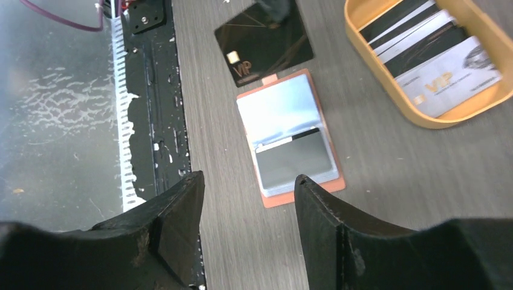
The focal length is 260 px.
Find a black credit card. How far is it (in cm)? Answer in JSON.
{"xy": [449, 34], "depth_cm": 27.6}
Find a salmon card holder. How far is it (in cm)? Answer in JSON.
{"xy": [287, 134], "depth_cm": 33.1}
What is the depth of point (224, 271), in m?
0.343
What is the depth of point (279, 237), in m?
0.327
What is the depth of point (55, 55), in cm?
51.6
